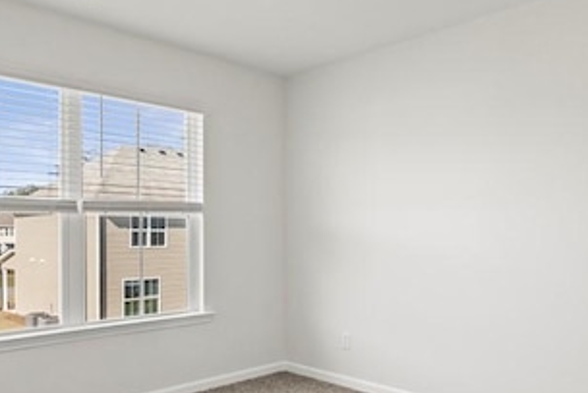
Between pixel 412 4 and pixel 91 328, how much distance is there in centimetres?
278

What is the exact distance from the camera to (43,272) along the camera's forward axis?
11.4 feet

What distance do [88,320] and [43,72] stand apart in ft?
5.06

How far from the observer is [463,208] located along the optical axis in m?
3.69

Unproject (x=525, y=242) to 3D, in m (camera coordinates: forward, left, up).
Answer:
(3.37, -1.36, -0.28)

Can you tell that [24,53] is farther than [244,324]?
No

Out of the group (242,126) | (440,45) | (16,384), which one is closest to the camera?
(16,384)

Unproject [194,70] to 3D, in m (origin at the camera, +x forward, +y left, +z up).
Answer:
(4.29, 0.73, 0.91)

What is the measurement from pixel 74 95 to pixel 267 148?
1642 millimetres

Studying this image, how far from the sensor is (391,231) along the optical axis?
408 cm

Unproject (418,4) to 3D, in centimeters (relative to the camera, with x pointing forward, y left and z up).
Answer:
(348, -73, 111)

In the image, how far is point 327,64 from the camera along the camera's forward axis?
15.1ft

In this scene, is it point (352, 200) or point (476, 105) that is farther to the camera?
point (352, 200)

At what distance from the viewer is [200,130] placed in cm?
433

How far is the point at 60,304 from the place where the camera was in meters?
3.50

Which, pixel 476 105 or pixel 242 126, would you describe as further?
pixel 242 126

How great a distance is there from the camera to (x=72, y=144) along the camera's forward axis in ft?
11.9

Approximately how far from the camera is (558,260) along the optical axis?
10.6ft

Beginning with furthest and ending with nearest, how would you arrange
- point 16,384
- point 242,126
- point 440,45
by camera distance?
1. point 242,126
2. point 440,45
3. point 16,384

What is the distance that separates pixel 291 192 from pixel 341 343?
1.32 metres

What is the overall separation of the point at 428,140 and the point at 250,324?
200cm

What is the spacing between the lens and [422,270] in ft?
12.7

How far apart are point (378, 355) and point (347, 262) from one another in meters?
0.74
